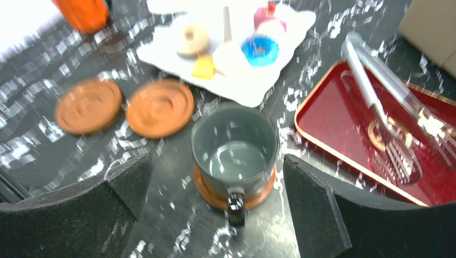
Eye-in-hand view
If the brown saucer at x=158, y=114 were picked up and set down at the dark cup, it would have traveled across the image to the right.
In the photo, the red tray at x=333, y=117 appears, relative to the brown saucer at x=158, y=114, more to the right.
